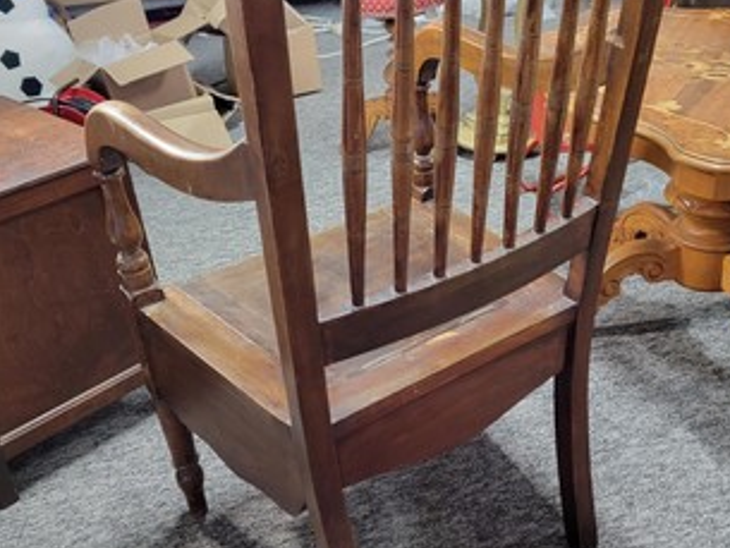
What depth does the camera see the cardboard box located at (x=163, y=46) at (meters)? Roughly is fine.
2.62

